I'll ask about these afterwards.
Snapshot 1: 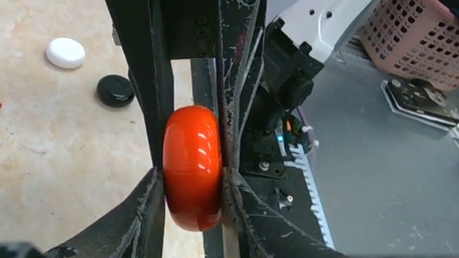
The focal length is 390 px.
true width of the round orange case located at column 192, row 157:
0.02 meters.
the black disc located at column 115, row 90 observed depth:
0.49 meters.
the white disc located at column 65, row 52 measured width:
0.05 meters.
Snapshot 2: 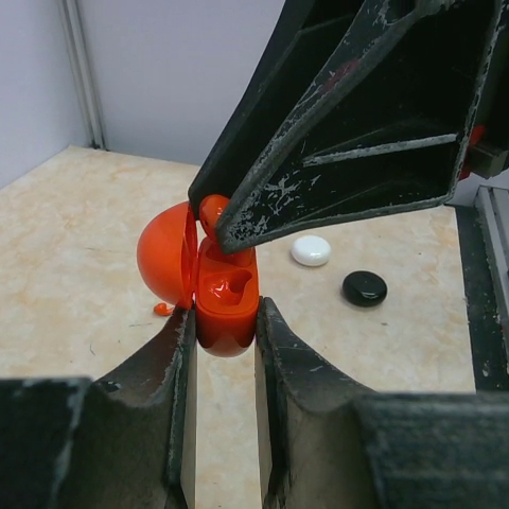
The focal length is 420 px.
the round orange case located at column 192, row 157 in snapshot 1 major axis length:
0.05 meters.
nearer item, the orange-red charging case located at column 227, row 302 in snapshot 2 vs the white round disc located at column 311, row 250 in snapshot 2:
The orange-red charging case.
